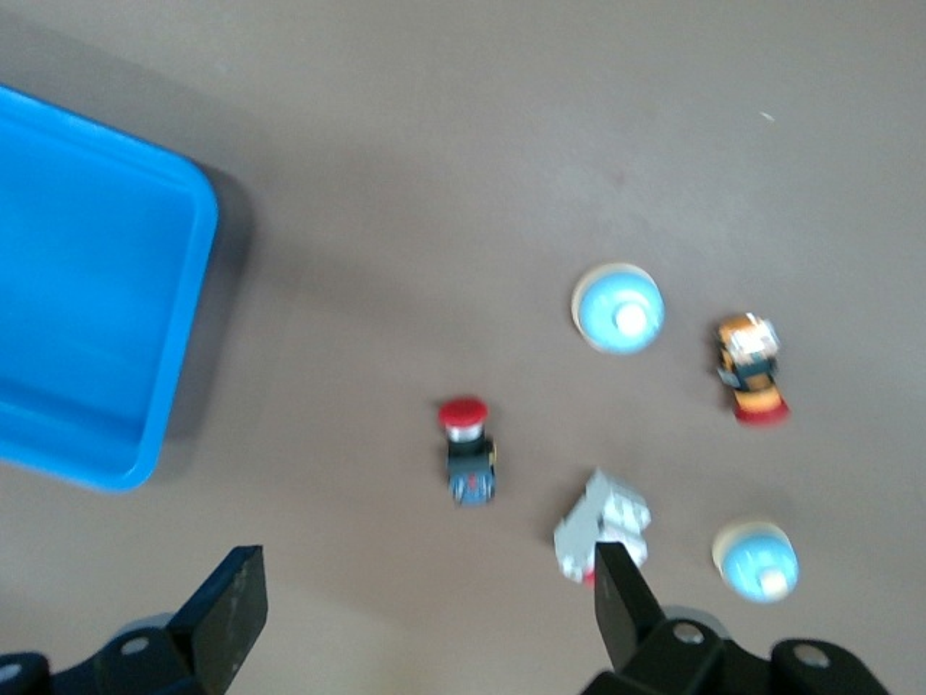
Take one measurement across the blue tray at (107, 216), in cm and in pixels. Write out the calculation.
True size ≈ 26.4 cm
Edge pixels: (108, 128), (108, 490)
Size in pixels = 490 - 128 = 362 px
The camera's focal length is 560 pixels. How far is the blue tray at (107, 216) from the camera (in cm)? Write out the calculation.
Depth = focal length * true size / size in pixels = 560 * 26.4 / 362 = 40.8 cm
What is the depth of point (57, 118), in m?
0.35
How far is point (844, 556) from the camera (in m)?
0.49
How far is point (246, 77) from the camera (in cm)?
36.9
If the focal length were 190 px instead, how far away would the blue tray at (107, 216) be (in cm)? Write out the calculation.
Depth = focal length * true size / size in pixels = 190 * 26.4 / 362 = 13.9 cm
